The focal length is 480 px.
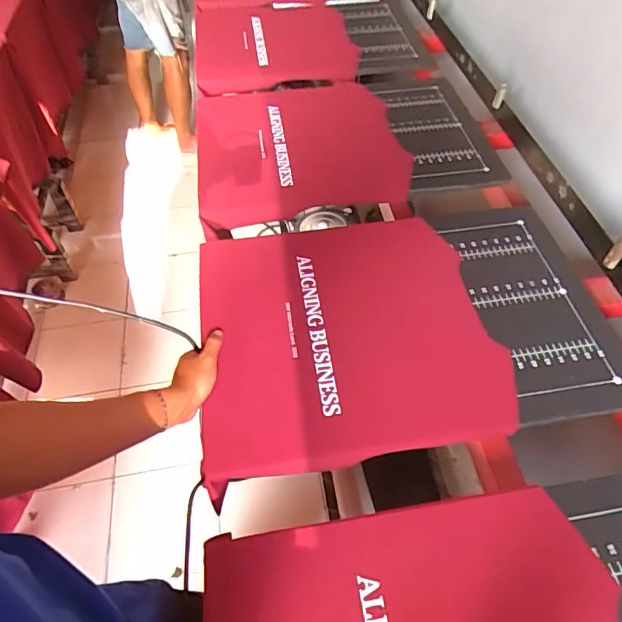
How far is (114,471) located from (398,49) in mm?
1529

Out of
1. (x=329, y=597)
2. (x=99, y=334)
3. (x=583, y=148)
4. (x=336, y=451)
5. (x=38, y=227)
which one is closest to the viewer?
(x=329, y=597)

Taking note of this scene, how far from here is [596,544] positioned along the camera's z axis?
52.5cm

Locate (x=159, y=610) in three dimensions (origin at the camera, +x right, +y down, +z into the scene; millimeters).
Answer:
(-169, 333, 532)

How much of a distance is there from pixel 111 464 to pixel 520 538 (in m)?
1.348

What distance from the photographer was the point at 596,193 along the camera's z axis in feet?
3.046

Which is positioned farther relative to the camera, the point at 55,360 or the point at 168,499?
the point at 55,360

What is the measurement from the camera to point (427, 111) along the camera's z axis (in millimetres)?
1155

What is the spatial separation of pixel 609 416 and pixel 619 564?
19.9cm

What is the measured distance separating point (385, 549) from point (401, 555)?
1.7 cm

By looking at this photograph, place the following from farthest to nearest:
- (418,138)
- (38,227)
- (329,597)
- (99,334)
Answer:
(99,334) → (38,227) → (418,138) → (329,597)

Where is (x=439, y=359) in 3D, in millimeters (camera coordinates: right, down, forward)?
(181, 67, 662)

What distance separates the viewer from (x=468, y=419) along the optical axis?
0.609m

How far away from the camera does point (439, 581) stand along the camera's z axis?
0.495 metres

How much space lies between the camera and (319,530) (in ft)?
1.740

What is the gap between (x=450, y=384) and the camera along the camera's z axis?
64.1 centimetres

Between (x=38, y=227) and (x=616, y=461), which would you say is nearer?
(x=616, y=461)

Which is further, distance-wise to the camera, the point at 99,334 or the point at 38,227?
the point at 99,334

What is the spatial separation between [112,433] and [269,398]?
0.202m

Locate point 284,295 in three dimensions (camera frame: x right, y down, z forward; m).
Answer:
(-0.043, -0.024, 0.761)

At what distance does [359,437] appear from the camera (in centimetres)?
60.2

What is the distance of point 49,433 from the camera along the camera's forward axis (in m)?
0.474

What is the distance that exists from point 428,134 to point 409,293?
1.756ft
